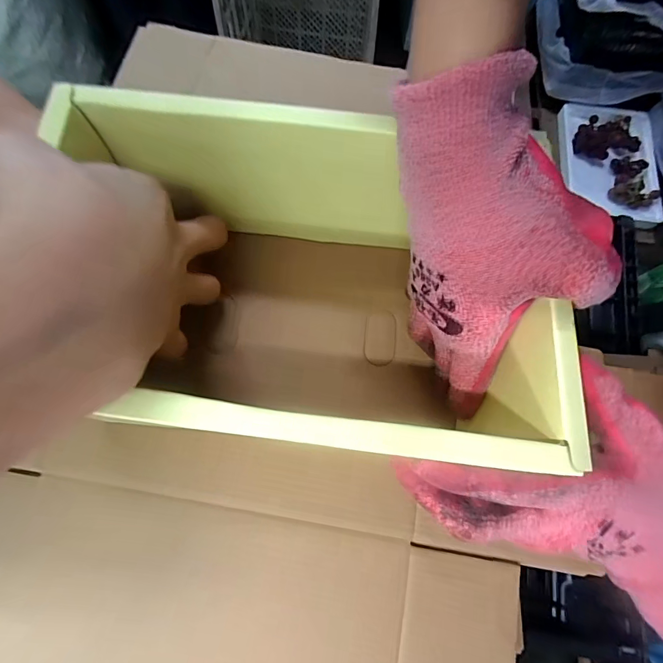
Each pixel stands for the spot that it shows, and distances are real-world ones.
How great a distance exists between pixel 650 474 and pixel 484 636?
13.7 centimetres

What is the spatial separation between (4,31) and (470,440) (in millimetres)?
1807

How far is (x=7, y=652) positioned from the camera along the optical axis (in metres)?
0.20

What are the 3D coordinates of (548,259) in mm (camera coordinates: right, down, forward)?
(73, -24, 129)

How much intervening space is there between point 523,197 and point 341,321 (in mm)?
151

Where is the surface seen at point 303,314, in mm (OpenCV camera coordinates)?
(-19, -11, 260)

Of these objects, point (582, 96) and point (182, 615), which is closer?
point (182, 615)

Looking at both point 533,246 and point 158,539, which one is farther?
point 158,539

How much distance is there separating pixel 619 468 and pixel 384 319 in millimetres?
146

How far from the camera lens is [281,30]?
150.0 centimetres

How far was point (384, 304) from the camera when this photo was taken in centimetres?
26.6

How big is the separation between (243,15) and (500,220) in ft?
5.35

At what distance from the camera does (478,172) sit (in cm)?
12.3

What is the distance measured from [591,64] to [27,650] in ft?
5.59

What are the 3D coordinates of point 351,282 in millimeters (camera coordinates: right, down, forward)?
(14, -34, 269)

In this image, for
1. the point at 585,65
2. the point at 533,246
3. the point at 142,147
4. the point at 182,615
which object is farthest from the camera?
the point at 585,65

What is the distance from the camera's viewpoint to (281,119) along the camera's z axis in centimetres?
17.1

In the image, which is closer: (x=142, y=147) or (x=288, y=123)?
(x=288, y=123)

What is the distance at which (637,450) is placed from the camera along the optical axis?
0.550 feet

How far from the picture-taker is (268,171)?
20.5cm

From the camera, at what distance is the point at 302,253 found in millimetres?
273

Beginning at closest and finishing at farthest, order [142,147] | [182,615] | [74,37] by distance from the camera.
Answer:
[142,147], [182,615], [74,37]

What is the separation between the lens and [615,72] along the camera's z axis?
3.974 ft
